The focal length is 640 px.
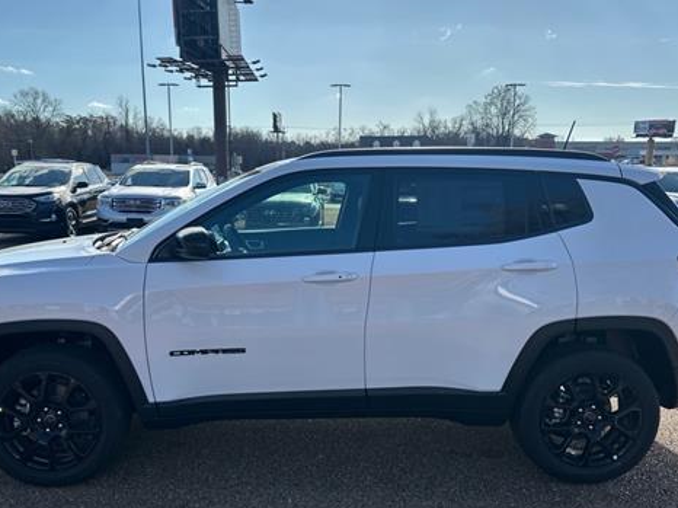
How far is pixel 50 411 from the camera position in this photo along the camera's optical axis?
11.1ft

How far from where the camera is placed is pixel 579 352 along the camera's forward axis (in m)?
3.48

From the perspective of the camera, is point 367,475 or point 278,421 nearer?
point 367,475

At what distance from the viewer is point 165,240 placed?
3334 millimetres

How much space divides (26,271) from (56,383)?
62 cm

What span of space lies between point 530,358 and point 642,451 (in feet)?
2.80

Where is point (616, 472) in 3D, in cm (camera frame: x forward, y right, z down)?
(352, 153, 121)

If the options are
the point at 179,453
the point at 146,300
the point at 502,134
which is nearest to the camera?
the point at 146,300

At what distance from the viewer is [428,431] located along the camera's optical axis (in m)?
4.23

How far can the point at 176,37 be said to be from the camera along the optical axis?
2486 centimetres

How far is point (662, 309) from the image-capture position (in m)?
3.43

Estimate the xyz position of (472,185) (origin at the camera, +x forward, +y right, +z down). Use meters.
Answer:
(3.55, 0.73, -0.37)

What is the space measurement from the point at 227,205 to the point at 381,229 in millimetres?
845

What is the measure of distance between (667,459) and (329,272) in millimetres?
2392

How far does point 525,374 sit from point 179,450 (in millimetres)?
2137

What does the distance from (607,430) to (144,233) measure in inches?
108

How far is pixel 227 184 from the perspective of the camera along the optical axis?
3.68 m

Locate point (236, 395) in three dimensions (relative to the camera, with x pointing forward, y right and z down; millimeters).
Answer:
(3348, -547, 753)

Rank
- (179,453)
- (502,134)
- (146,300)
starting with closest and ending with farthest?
(146,300) → (179,453) → (502,134)

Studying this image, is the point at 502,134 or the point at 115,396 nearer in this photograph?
the point at 115,396

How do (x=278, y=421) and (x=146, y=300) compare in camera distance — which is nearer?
(x=146, y=300)

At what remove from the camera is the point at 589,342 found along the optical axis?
359 cm

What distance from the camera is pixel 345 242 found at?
11.3 feet
